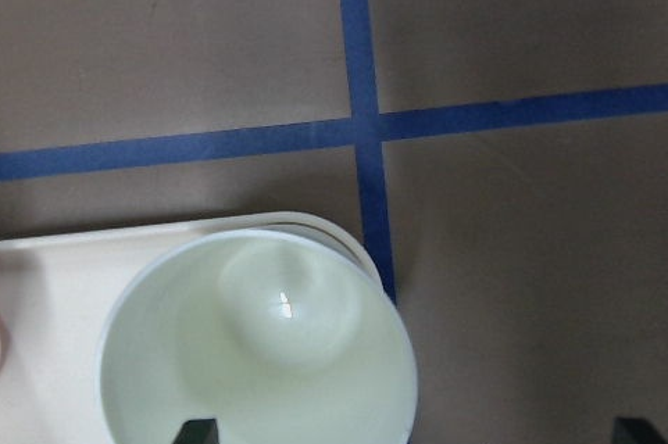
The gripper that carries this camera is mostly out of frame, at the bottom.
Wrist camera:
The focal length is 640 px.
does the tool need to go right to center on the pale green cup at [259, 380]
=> no
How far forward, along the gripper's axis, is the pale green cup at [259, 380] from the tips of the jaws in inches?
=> 2.8 in
